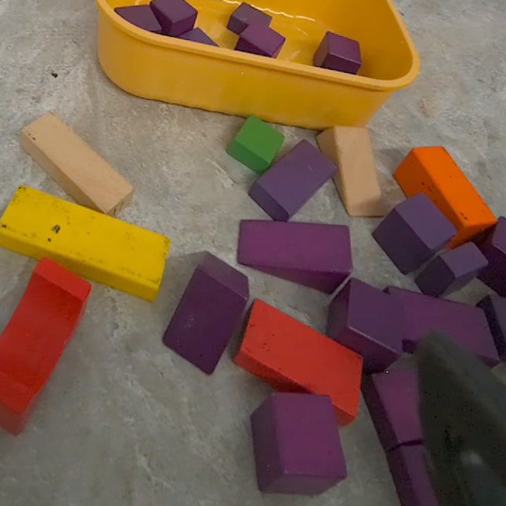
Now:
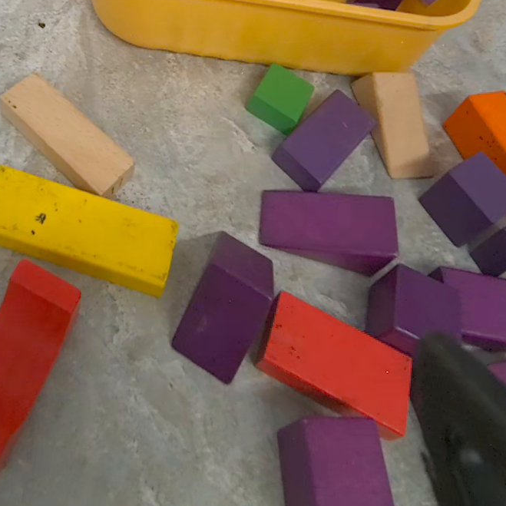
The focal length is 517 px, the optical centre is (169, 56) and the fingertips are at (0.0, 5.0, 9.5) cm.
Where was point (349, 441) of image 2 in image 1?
[309, 414]
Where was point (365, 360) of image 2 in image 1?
[324, 355]
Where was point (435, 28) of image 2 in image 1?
[383, 89]
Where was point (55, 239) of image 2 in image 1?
[68, 246]
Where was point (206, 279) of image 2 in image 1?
[194, 282]
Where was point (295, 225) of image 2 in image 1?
[268, 248]
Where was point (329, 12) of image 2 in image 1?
[296, 72]
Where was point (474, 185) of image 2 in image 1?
[416, 221]
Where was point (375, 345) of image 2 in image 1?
[333, 344]
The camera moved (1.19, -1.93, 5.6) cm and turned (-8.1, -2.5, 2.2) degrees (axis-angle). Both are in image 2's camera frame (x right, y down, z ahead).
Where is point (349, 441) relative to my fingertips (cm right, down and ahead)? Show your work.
Match in image 1: (309, 414)
Lens distortion: small
Without the rotation = (309, 414) rotated by (8.1, 2.5, -2.2) degrees = (333, 313)
Parallax in y = 313 - 441 = -128 px
Pixels from centre = 313 - 56 = 257 px
Depth = (focal length * move down - pixels from centre * move ahead) / parallax = (517 * (-1.93) - 257 * 5.6) / (-128) = (-997.81 - 1439.2) / (-128) = -2437.01 / (-128) = 19.0 cm
Right of the camera ≈ 6.7 cm
Down from the camera ≈ 13.2 cm
Offset = (right, down, depth) - fingertips = (6.7, 13.2, 19.0) - (0.0, 5.0, 9.5) = (6.7, 8.2, 9.5) cm
Would closing now pinch that exact spot? no
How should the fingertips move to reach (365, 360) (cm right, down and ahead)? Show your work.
Match in image 1: (324, 355)
Lens distortion: small
Without the rotation = (324, 355) rotated by (8.1, 2.5, -2.2) degrees = (347, 262)
Parallax in y = 262 - 360 = -98 px
Pixels from centre = 262 - 56 = 206 px
Depth = (focal length * move down - pixels from centre * move ahead) / parallax = (517 * (-1.93) - 206 * 5.6) / (-98) = (-997.81 - 1153.6) / (-98) = -2151.41 / (-98) = 22.0 cm
Right of the camera ≈ 8.3 cm
Down from the camera ≈ 12.2 cm
Offset = (right, down, depth) - fingertips = (8.3, 12.2, 22.0) - (0.0, 5.0, 9.5) = (8.3, 7.2, 12.5) cm
Would closing now pinch that exact spot? no
